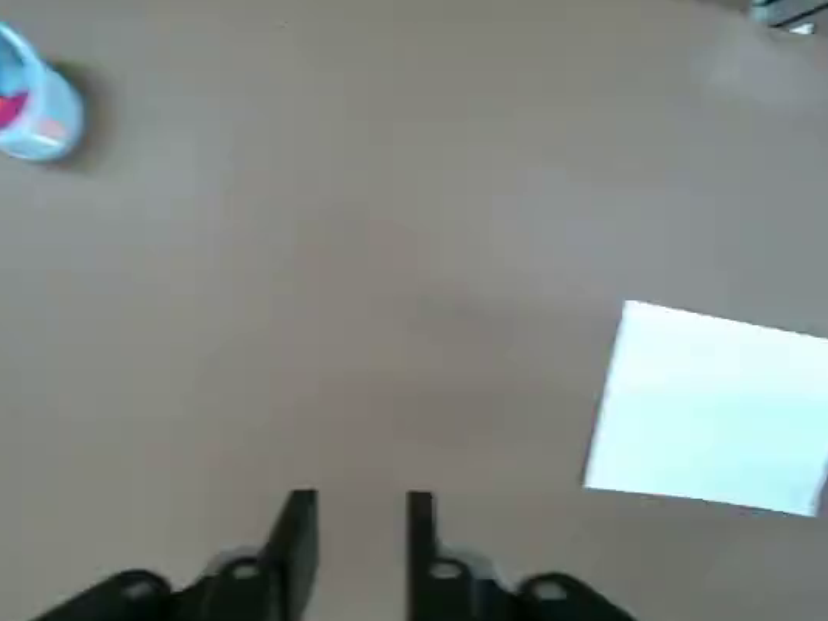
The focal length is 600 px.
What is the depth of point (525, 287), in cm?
61.6
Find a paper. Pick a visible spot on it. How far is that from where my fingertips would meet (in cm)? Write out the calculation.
Where the fingertips would meet: pixel (364, 522), depth ≈ 15.6 cm
Paper: pixel (721, 411), depth ≈ 68.0 cm
Ahead = object depth - fingertip depth = 68.0 - 15.6 = 52.4 cm
Right of the fingertips ≈ 38.0 cm
Down from the fingertips ≈ 4.5 cm
Distance = √(ahead² + right² + down²) = √(52.4² + 38.0² + 4.5²) = 64.9 cm
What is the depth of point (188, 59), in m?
0.525
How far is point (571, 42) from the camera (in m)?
0.583
